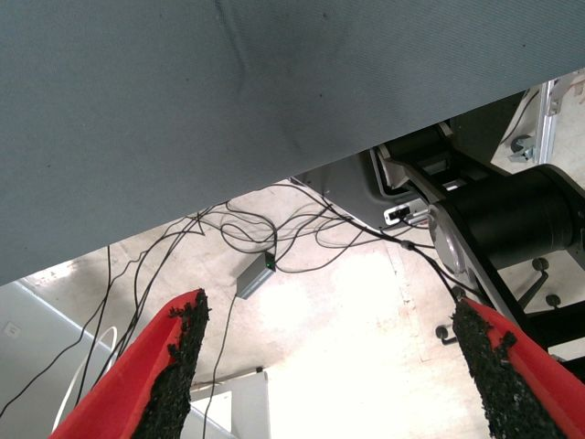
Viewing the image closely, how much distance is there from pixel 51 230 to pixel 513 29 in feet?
0.963

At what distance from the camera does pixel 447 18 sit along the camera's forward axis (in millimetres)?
179

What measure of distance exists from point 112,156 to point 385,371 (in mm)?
2278

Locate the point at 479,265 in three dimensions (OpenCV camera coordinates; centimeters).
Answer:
(22.1, 5.2, 43.2)

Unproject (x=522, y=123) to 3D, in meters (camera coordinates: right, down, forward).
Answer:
(0.761, -0.341, 1.198)

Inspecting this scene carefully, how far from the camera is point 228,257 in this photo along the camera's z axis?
1445 millimetres

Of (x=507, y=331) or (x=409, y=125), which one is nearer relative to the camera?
(x=507, y=331)

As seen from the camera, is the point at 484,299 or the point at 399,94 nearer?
the point at 399,94

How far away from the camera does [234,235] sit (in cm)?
137.9

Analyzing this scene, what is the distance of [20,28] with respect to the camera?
0.157 m

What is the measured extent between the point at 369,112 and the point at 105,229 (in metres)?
0.180

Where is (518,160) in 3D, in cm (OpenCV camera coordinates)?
(79.2, -22.6, 126.8)

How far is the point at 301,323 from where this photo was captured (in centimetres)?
176.8

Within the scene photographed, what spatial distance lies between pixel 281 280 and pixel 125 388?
1.513 m

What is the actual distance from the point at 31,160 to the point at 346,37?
7.19 inches

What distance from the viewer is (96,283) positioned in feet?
4.628

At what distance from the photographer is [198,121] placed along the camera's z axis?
0.635 feet

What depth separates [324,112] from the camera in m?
0.200

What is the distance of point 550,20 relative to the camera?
0.611 feet

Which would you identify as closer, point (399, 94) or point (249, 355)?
point (399, 94)

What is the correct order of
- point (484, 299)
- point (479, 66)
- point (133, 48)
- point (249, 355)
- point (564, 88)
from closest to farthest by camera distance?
point (133, 48), point (479, 66), point (484, 299), point (564, 88), point (249, 355)

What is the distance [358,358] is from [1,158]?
2.076m

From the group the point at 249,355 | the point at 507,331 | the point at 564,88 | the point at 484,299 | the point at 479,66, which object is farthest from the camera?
the point at 249,355
